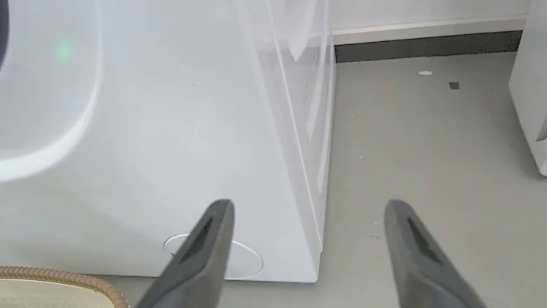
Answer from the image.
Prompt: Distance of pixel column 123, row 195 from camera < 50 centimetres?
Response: Yes.

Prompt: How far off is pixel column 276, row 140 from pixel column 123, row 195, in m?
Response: 0.171 metres.

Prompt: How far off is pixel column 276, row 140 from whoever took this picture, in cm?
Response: 27.9 centimetres.

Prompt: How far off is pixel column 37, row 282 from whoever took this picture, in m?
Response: 0.396 metres.

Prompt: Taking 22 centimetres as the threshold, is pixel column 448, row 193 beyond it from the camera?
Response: Yes.

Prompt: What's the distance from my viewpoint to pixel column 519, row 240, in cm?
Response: 45.6 centimetres.

